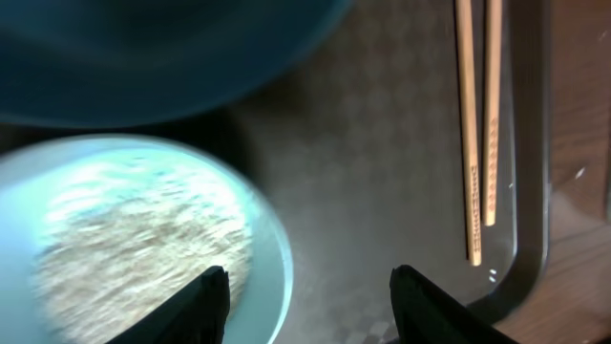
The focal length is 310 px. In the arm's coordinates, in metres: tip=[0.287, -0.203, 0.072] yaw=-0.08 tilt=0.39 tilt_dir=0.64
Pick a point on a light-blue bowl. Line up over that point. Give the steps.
Light-blue bowl: at (34, 167)
Where the gripper would land: (269, 218)
Gap right in the picture ≈ -0.095 m
Gap up in the picture ≈ 0.029 m
Picture right, in the arm's axes = (cos(yaw), sin(yaw)) = (cos(-0.08), sin(-0.08)) = (0.997, -0.080)
Picture up, in the arm's axes = (-sin(yaw), cos(yaw)) = (0.080, 0.997)
Move = gap right × picture right + gap up × picture up = -0.095 × (0.997, -0.080) + 0.029 × (0.080, 0.997) = (-0.092, 0.037) m
Target = tip + move = (0.287, -0.203) + (-0.092, 0.037) = (0.195, -0.166) m
Length of the move = √((-0.092)² + 0.037²) = 0.099 m
Already lined up (within 0.02 m)? 0.099 ≥ 0.02, so no
